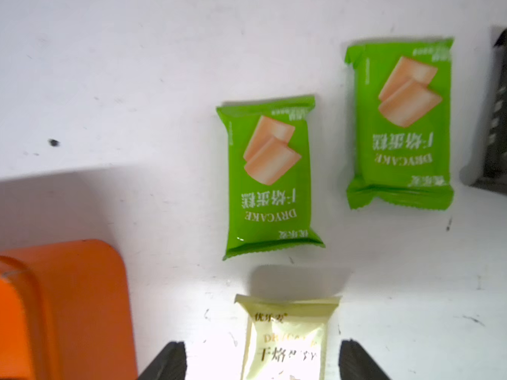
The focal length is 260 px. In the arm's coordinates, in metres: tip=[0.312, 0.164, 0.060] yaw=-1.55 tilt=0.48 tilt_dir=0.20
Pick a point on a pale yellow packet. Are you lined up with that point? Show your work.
Pale yellow packet: pixel (283, 373)
Where the gripper would land: (267, 315)
Offset right in the picture ≈ 0.008 m
Offset up in the picture ≈ -0.027 m
Picture right, in the arm's axes = (cos(yaw), sin(yaw)) = (cos(-1.55), sin(-1.55)) = (0.021, -1.000)
Picture up, in the arm's axes = (-sin(yaw), cos(yaw)) = (1.000, 0.021)
Move = offset right × picture right + offset up × picture up = 0.008 × (0.021, -1.000) + (-0.027) × (1.000, 0.021) = (-0.027, -0.009) m
New position = tip + move = (0.312, 0.164) + (-0.027, -0.009) = (0.285, 0.155) m
Length of the move = √((-0.027)² + (-0.009)²) = 0.028 m
Lined up (within 0.02 m)? 0.028 ≥ 0.02, so no
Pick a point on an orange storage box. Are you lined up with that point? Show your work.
Orange storage box: pixel (36, 352)
Where the gripper would land: (267, 315)
Offset right in the picture ≈ -0.087 m
Offset up in the picture ≈ -0.002 m
Picture right, in the arm's axes = (cos(yaw), sin(yaw)) = (cos(-1.55), sin(-1.55)) = (0.021, -1.000)
Picture up, in the arm's axes = (-sin(yaw), cos(yaw)) = (1.000, 0.021)
Move = offset right × picture right + offset up × picture up = -0.087 × (0.021, -1.000) + (-0.002) × (1.000, 0.021) = (-0.004, 0.087) m
New position = tip + move = (0.312, 0.164) + (-0.004, 0.087) = (0.308, 0.251) m
Length of the move = √((-0.004)² + 0.087²) = 0.087 m
Lined up (within 0.02 m)? 0.087 ≥ 0.02, so no
